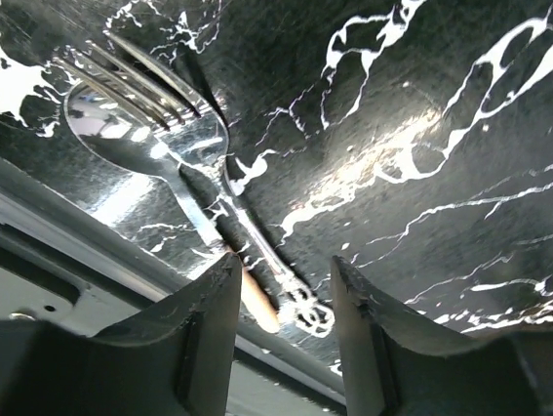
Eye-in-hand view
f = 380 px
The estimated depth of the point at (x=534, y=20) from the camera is 12.4 centimetres.
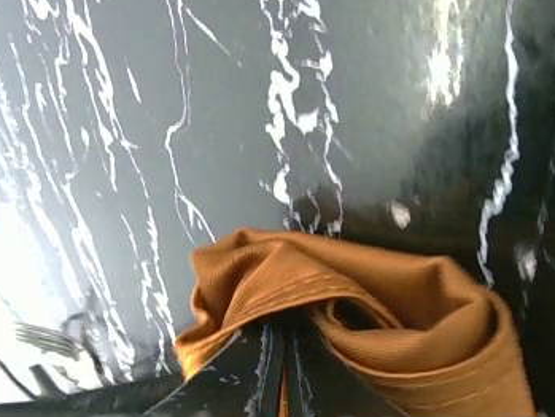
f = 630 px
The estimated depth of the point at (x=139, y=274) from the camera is 25.5 centimetres.
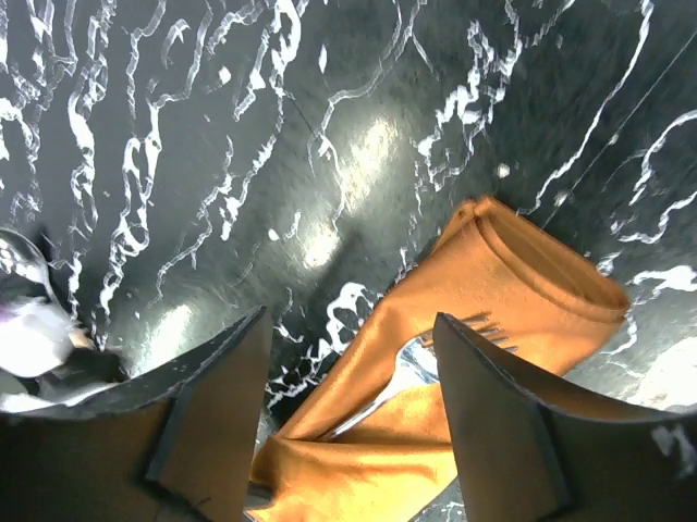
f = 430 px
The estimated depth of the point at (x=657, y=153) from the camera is 16.6 centimetres.
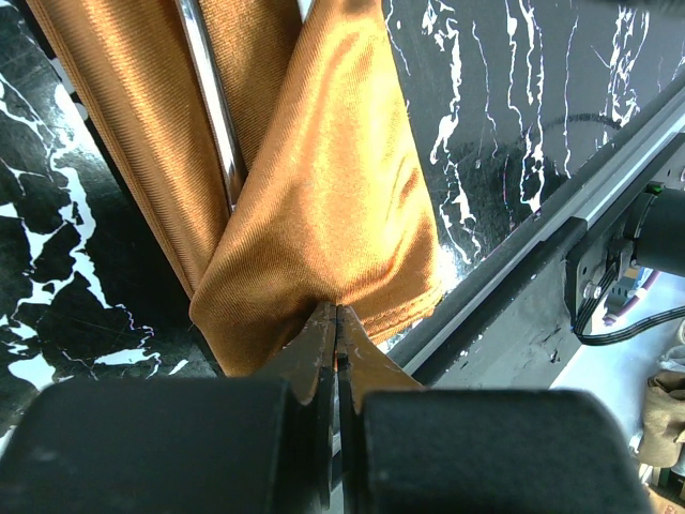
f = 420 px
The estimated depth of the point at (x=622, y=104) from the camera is 27.2 centimetres.
